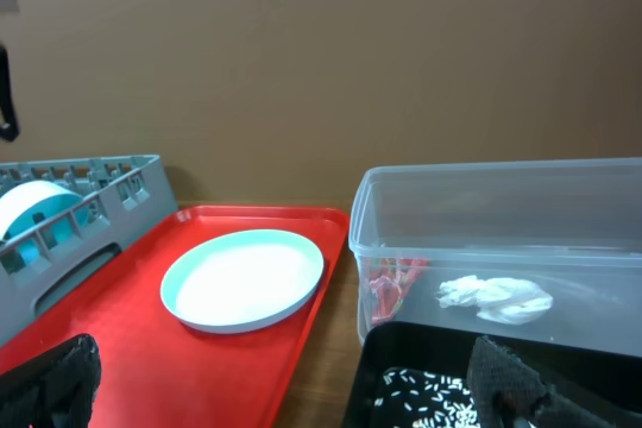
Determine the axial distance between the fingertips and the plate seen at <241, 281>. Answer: Estimated 307 millimeters.
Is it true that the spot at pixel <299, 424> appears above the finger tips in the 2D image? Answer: No.
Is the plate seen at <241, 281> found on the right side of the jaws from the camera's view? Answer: no
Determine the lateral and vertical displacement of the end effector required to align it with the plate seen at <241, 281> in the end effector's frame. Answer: You'd move 52 millimeters to the left and 190 millimeters down.
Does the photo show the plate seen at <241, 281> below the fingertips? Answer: No.
